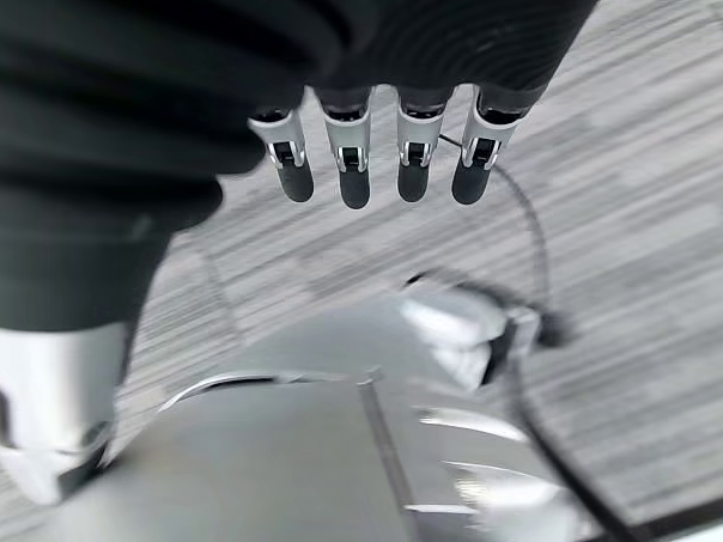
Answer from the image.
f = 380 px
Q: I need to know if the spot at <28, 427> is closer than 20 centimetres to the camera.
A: Yes
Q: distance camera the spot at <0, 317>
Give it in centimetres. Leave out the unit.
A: 6.5
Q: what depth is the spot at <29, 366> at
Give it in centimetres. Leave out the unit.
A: 7.4
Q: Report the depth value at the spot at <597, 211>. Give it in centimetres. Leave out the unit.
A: 60.6
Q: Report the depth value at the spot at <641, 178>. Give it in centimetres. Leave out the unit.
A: 60.0
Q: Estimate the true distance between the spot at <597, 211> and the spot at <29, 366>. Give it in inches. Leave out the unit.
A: 27.3
